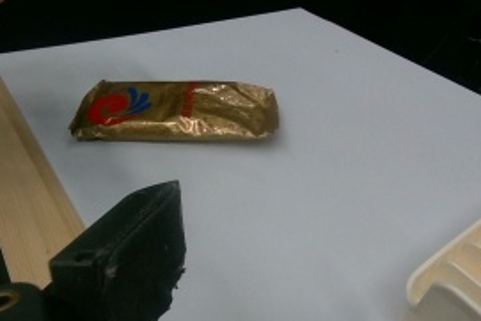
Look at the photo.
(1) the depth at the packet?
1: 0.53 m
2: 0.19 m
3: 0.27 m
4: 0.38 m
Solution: 4
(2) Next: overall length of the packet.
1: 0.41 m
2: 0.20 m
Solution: 2
